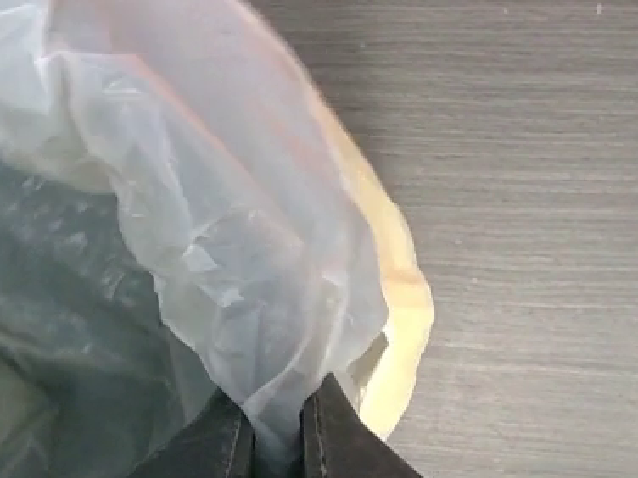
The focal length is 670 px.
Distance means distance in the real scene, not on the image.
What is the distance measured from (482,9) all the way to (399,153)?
0.269 ft

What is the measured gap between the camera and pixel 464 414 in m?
0.38

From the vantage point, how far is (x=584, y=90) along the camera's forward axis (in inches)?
13.84

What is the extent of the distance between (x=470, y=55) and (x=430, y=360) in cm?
16.4

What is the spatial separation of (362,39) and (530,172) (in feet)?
0.37

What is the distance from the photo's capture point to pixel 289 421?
112 millimetres

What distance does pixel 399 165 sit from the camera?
14.37 inches

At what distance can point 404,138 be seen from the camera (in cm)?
36.3

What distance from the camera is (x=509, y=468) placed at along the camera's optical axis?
1.234 ft

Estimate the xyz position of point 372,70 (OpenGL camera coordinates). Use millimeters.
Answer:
(28, 88, -361)

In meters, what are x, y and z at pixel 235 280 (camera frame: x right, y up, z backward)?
(-0.015, -0.008, -0.120)

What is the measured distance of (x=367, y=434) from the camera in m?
0.10

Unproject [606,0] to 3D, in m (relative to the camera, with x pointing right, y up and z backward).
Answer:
(0.142, 0.117, -0.346)

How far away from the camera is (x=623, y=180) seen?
354 mm

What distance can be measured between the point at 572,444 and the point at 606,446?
0.060 ft

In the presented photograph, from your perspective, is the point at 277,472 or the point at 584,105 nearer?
the point at 277,472

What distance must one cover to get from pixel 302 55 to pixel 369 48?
0.04 metres

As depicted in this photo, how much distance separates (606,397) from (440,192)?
0.479 feet

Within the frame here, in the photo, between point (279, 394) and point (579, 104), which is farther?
point (579, 104)

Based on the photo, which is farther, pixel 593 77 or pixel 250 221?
pixel 593 77

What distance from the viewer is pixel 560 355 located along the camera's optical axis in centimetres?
36.6
